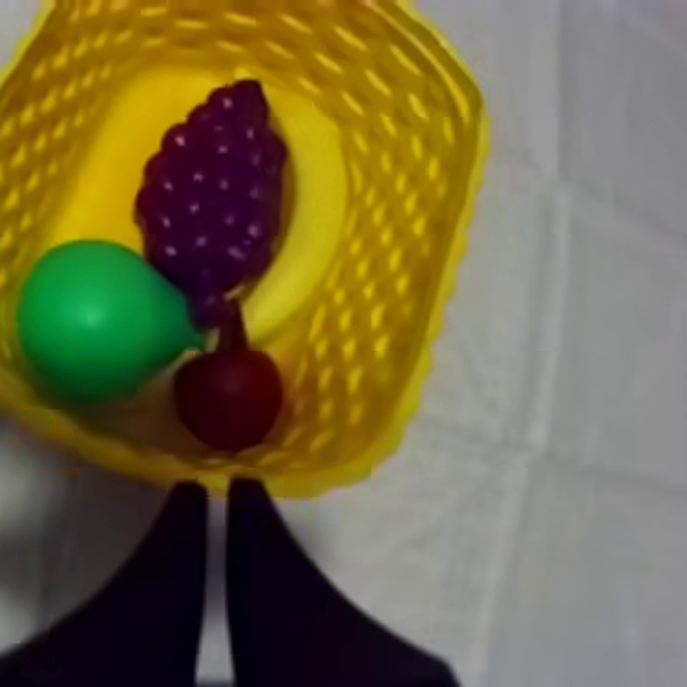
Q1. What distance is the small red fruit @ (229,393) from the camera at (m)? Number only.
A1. 0.287

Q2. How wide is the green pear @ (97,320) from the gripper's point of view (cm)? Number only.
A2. 6.5

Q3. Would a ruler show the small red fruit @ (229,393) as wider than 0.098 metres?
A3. Nope.

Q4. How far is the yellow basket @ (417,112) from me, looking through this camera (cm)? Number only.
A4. 29.9

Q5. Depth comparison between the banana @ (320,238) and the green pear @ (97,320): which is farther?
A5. banana

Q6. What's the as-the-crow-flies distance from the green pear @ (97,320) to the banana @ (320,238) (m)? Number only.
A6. 0.111

